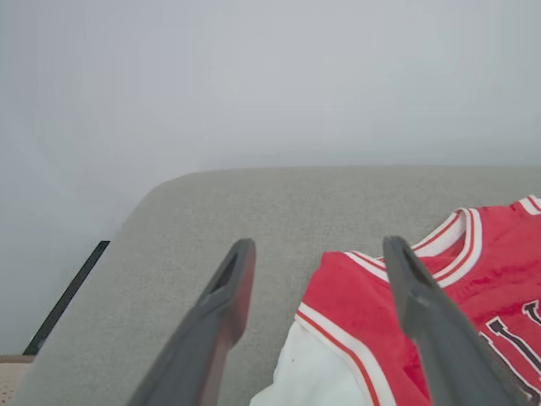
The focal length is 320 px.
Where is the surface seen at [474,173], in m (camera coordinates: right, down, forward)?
(0.273, -0.039, 0.398)

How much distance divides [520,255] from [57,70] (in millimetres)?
721

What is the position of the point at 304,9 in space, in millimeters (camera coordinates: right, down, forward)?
(48, -276, 453)

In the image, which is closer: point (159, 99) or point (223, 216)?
point (223, 216)

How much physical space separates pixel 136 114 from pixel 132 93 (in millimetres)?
40

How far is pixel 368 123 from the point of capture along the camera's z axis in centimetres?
54.9

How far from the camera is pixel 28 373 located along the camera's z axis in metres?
0.322

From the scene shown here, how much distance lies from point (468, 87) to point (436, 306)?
1.777 feet

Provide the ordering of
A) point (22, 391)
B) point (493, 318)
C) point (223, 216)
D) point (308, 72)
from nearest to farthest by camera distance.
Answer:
point (493, 318), point (22, 391), point (223, 216), point (308, 72)

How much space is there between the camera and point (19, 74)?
60.9cm

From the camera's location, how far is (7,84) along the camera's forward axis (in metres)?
0.627

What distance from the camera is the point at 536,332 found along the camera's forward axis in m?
0.215

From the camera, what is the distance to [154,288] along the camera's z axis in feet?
1.159

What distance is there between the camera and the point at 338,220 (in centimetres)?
36.2

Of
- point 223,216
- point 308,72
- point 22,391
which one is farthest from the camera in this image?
point 308,72

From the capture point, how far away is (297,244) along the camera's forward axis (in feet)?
1.141

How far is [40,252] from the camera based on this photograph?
773mm

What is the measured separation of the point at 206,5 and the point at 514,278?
51.3 cm

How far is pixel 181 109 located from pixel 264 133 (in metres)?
0.150

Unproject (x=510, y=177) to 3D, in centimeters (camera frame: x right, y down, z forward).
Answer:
(31.3, -3.3, 37.9)

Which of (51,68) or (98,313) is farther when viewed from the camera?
(51,68)

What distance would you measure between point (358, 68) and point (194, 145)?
0.334m
